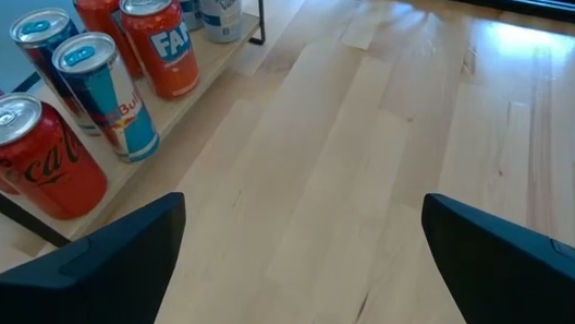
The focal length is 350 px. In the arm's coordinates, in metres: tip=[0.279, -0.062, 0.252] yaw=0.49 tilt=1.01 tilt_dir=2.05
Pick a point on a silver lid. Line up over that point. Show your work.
Silver lid: pixel (7, 118)
Spot straight below the gripper: below the image
Error right in the image ≈ -0.213 m
Error up in the image ≈ 0.130 m
Image right, in the arm's axes = (cos(yaw), sin(yaw)) = (cos(0.49), sin(0.49)) = (0.882, 0.471)
Image up, in the arm's axes = (-sin(yaw), cos(yaw)) = (-0.471, 0.882)
Move = error right · image right + error up · image up = -0.213 · (0.882, 0.471) + 0.130 · (-0.471, 0.882) = (-0.249, 0.014) m
New position = tip + move = (0.279, -0.062) + (-0.249, 0.014) = (0.030, -0.048) m
Distance to move = √((-0.249)² + 0.014²) = 0.249 m
Lined up already (within 0.02 m)? 0.249 ≥ 0.02, so no
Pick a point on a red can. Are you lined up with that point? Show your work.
Red can: pixel (28, 146)
Spot straight below the gripper: below the image
Error right in the image ≈ -0.193 m
Error up in the image ≈ 0.111 m
Image right, in the arm's axes = (cos(yaw), sin(yaw)) = (cos(0.49), sin(0.49)) = (0.882, 0.471)
Image up, in the arm's axes = (-sin(yaw), cos(yaw)) = (-0.471, 0.882)
Move = error right · image right + error up · image up = -0.193 · (0.882, 0.471) + 0.111 · (-0.471, 0.882) = (-0.223, 0.007) m
New position = tip + move = (0.279, -0.062) + (-0.223, 0.007) = (0.056, -0.055) m
Distance to move = √((-0.223)² + 0.007²) = 0.223 m
Lined up (within 0.02 m)? 0.223 ≥ 0.02, so no
